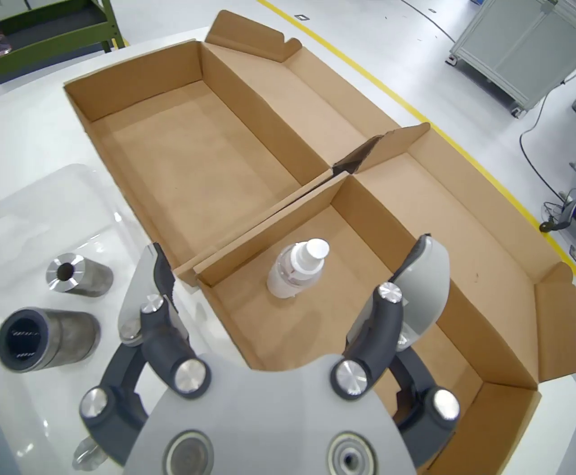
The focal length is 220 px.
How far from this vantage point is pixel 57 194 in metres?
0.193

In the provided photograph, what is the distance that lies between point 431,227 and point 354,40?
2.199 metres

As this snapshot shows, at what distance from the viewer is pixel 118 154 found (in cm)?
30.4

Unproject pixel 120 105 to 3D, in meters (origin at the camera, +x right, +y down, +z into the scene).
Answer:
(-0.254, -0.199, 0.330)

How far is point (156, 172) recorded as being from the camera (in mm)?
300

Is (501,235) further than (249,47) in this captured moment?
No

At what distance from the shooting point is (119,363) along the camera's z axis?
7.5 cm

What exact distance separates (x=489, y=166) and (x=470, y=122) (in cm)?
41.6

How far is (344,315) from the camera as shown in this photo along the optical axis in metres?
0.257

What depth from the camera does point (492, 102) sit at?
1.649 m

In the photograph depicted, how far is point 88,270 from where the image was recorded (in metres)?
0.204

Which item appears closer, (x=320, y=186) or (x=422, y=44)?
(x=320, y=186)

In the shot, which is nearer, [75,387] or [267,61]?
[75,387]

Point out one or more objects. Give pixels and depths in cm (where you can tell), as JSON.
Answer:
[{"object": "box", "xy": [450, 278]}, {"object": "bottle", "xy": [294, 270], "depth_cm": 16.0}]

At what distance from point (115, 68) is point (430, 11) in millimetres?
3800

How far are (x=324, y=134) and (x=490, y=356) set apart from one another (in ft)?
1.134

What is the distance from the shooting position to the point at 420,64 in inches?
66.96

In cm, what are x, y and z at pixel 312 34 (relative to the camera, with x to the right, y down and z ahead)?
(26.8, -157.9, 165.0)
